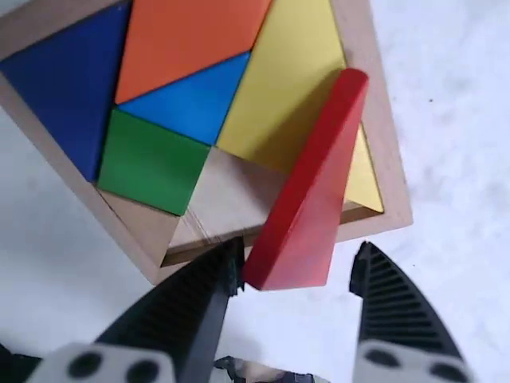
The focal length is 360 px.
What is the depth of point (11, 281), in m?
0.189
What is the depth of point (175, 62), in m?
0.102
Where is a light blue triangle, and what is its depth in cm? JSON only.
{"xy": [190, 107], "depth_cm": 11.1}
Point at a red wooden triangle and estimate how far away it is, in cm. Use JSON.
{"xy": [291, 227], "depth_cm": 10.2}
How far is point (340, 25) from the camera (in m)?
0.095
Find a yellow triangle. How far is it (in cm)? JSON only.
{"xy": [296, 60], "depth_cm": 10.1}
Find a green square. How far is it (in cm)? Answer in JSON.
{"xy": [151, 167], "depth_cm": 12.5}
